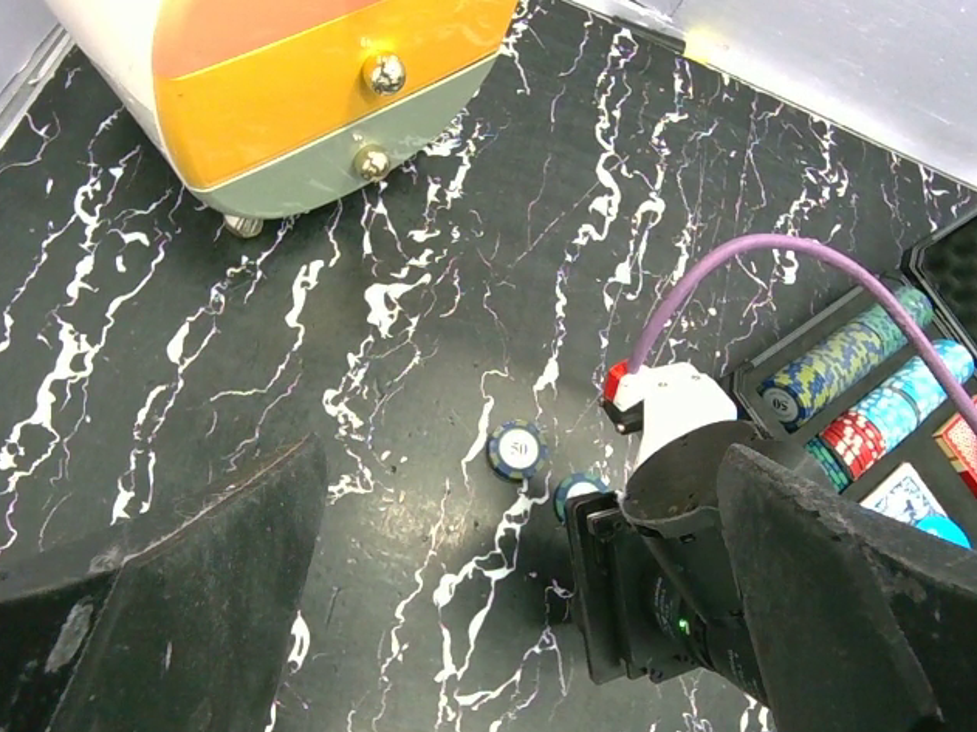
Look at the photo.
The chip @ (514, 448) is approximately 1.6 inches in width.
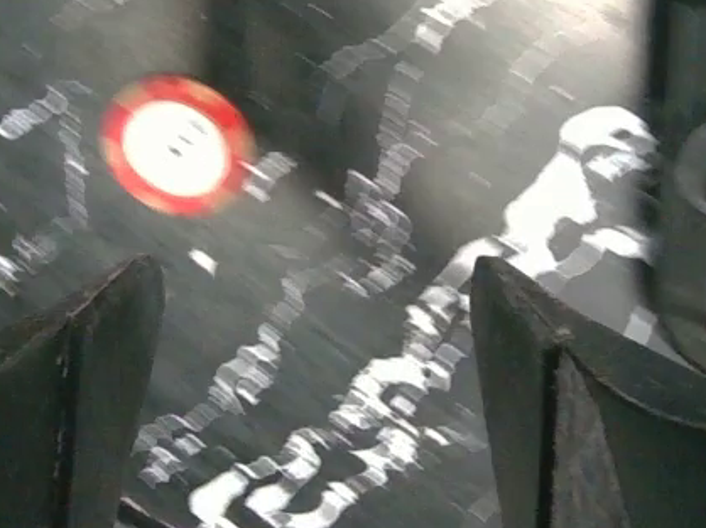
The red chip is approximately 1.6 inches in width.
